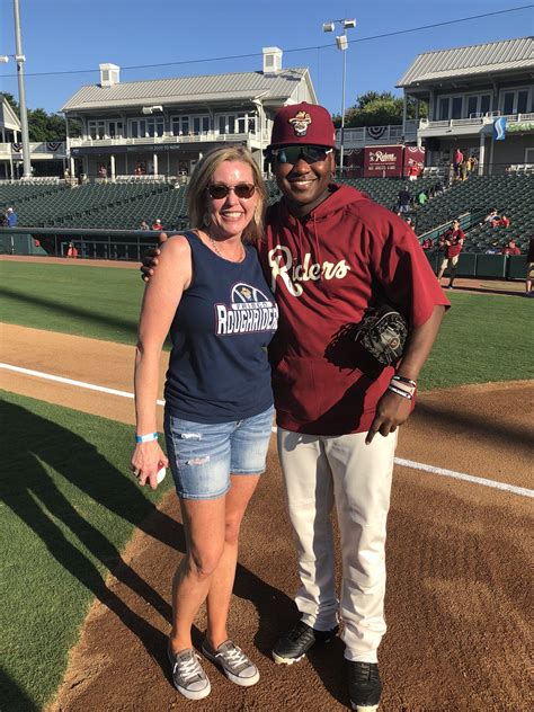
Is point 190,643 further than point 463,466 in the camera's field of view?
No

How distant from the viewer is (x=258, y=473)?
7.80ft

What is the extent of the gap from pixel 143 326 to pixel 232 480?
0.74 metres

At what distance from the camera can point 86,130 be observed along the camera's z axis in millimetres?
48250

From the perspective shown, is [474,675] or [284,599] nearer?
[474,675]

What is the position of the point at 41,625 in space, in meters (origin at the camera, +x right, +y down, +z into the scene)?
(-1.06, 1.26, 2.65)

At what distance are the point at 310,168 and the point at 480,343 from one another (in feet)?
23.9

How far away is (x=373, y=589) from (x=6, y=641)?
1.66 metres

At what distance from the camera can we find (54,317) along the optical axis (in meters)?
10.3

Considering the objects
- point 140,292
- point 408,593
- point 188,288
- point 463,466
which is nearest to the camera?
point 188,288

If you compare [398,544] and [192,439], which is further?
[398,544]

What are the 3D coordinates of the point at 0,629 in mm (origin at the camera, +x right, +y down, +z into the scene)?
(-1237, 1268, 2625)

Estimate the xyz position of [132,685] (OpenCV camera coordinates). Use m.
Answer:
(-0.56, 1.37, 2.36)

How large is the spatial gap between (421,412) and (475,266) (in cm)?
1405

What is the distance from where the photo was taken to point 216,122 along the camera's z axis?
1720 inches

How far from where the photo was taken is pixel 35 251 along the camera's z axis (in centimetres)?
2683

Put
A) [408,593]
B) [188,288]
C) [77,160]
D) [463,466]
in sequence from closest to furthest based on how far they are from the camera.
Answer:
[188,288], [408,593], [463,466], [77,160]

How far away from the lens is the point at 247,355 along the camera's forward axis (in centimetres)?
223

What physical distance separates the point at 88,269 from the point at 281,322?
18.9m

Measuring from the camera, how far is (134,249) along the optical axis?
24328 millimetres

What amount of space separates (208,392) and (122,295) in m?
11.7

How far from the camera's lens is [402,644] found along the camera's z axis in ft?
8.50

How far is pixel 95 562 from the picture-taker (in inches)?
126
